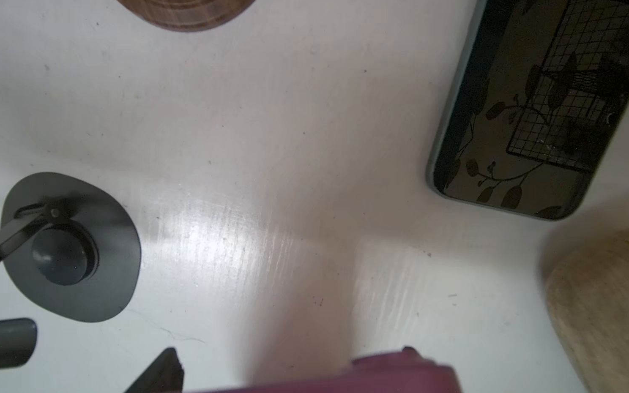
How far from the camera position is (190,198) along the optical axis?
146 mm

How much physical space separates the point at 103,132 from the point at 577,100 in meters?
0.222

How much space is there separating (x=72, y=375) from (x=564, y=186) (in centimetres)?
29.5

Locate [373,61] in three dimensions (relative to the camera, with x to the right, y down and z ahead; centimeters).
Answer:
(2.6, -5.8, 13.5)

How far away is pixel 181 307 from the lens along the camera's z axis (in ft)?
0.522

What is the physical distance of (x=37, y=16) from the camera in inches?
4.97

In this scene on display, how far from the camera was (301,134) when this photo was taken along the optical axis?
141 millimetres

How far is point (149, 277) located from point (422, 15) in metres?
0.187

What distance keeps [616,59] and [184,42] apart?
0.613 ft

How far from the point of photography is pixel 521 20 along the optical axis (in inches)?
4.97

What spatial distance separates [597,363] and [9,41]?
0.307 meters

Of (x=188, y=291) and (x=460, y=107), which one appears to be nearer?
(x=460, y=107)

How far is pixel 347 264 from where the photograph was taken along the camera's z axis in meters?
0.156

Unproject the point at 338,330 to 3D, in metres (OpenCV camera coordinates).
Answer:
(0.013, 0.072, 0.164)

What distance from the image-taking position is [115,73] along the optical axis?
0.132m

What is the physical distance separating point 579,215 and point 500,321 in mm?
64

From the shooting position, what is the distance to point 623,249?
0.428 feet

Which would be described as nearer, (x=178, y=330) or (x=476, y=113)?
(x=476, y=113)

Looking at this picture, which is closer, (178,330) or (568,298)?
(568,298)

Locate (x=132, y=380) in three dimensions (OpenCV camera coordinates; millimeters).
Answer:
(-117, 111, 170)

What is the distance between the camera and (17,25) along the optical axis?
12.7 centimetres
